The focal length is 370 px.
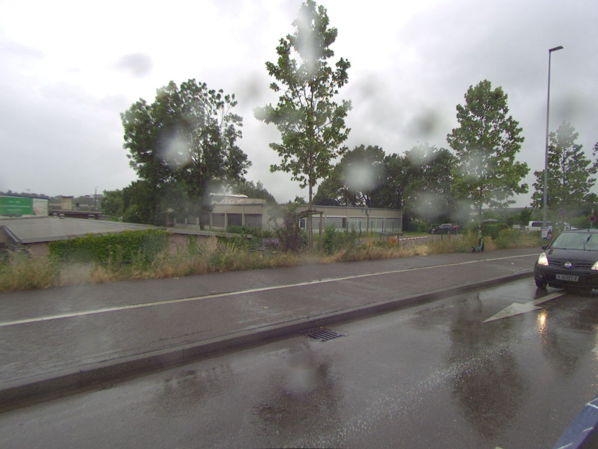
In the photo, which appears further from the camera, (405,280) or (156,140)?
(156,140)

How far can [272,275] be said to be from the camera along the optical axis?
8.68 m

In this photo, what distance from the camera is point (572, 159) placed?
1068 inches

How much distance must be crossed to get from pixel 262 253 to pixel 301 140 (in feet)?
11.8

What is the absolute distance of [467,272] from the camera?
10423 millimetres

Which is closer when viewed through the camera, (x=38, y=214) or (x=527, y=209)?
(x=38, y=214)

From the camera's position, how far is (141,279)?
7695 millimetres

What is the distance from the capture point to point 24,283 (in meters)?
6.67

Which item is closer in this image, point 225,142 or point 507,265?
point 507,265

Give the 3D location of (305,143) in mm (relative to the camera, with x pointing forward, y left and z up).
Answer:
(11057, -210, 2318)

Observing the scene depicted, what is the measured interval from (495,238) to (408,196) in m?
42.3

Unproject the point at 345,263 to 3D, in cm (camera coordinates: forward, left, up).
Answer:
(1117, -142, -113)

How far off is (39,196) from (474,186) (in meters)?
50.5

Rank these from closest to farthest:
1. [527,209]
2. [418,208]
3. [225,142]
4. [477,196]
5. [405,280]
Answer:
[405,280] < [477,196] < [225,142] < [418,208] < [527,209]

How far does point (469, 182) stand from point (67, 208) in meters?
57.7

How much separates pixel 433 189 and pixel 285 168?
6715 cm

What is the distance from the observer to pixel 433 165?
62.9 metres

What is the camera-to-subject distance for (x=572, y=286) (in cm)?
826

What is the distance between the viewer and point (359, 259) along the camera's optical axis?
1227cm

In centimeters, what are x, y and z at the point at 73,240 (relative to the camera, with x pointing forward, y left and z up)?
(1698, 1029, -67)

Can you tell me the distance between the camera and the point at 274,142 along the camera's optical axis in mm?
13268

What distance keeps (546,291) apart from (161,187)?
31044 mm

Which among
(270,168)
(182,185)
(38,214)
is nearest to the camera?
(270,168)
